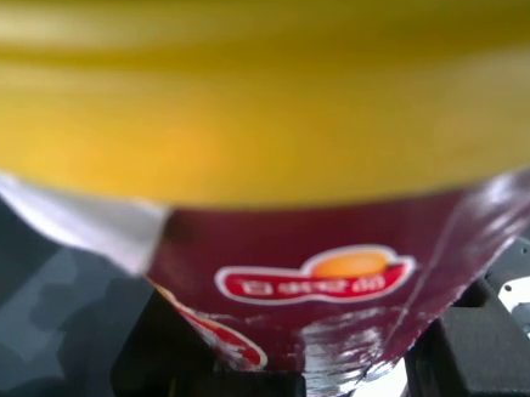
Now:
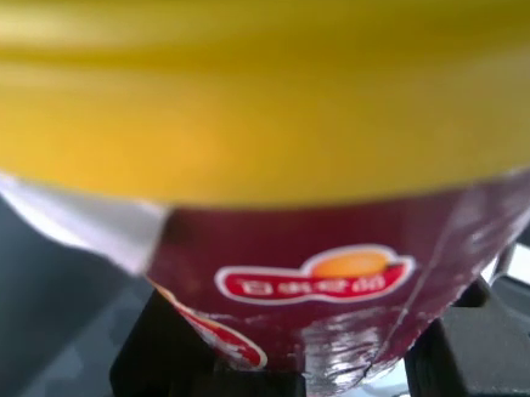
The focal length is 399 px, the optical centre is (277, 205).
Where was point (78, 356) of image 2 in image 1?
[46, 286]
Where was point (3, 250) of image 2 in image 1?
out of view
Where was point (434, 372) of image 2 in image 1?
on the gripper
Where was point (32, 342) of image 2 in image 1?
out of view
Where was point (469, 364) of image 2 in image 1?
on the gripper
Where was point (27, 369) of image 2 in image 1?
out of view
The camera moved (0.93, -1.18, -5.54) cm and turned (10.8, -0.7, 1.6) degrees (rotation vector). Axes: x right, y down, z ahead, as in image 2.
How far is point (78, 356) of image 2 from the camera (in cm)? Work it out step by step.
Match in image 1: (46, 286)
Lens distortion: small
Without the rotation = (46, 286) rotated by (-10.8, 0.7, -1.6) degrees = (42, 374)
Shift in x = 42 − 78 = -36 px
Pixels from centre = 42 − 277 = -235 px
Depth = (focal length × move right − pixels from centre × move ahead) / shift = (399 × 0.93 − (-235) × (-5.54)) / (-36) = (371.07 − 1301.9) / (-36) = -930.83 / (-36) = 25.9 cm
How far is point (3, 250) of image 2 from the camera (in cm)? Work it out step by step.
Match in image 1: out of view, so can't triangulate
Depth by eye ≈ 28.7 cm
